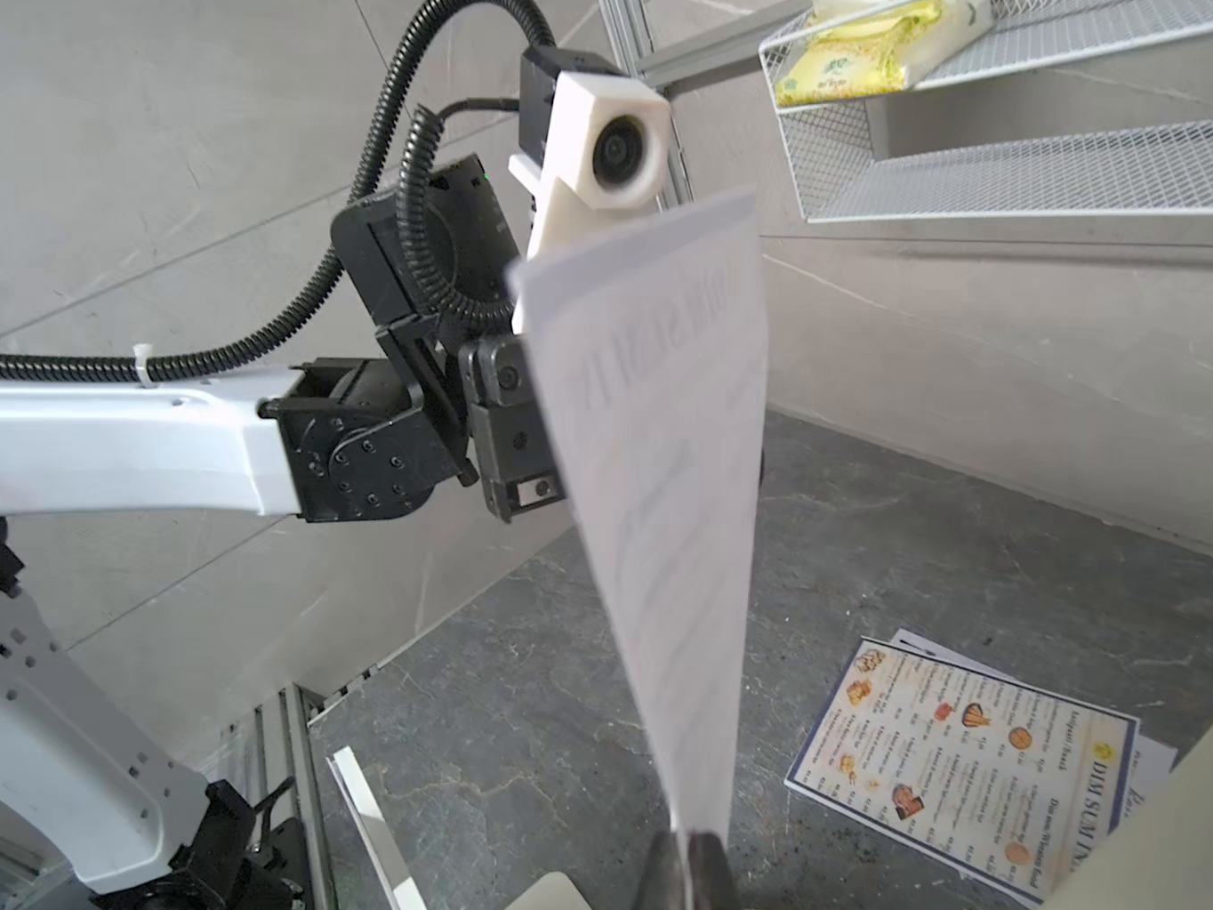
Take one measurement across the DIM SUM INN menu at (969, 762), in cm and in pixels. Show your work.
Actual span ≈ 14.2 cm
Edge pixels: (927, 851), (1009, 681)
Span in the image = √((1009 − 927)² + (851 − 681)²) = 189 px
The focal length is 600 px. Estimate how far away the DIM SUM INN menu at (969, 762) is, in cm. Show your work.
Distance = focal length × actual span ÷ span in the image = 600 × 14.2 ÷ 189 = 45.1 cm
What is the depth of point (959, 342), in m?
0.603
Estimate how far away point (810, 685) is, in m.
0.526
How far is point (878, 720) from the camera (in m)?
0.481
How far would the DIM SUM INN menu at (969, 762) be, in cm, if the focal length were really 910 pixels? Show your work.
Distance = focal length × actual span ÷ span in the image = 910 × 14.2 ÷ 189 = 68.4 cm
